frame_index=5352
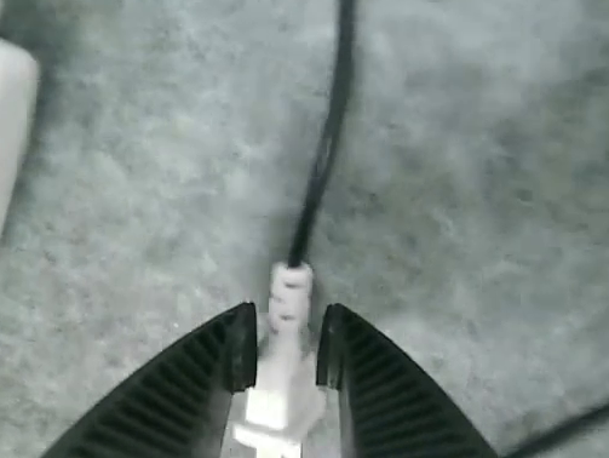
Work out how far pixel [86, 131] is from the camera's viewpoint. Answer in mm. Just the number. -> 121
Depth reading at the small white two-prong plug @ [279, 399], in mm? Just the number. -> 127
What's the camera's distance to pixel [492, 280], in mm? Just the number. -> 134
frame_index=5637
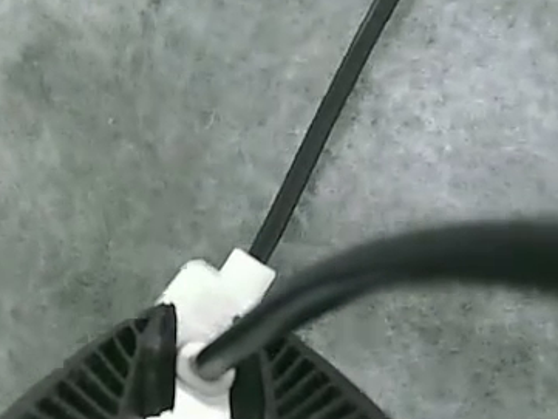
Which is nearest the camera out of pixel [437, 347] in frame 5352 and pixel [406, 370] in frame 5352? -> pixel [406, 370] in frame 5352
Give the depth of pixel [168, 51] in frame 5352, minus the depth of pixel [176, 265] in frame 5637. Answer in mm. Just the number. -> -69
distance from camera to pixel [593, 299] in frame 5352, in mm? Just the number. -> 135
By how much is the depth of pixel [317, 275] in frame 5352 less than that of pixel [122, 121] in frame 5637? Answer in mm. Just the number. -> 53
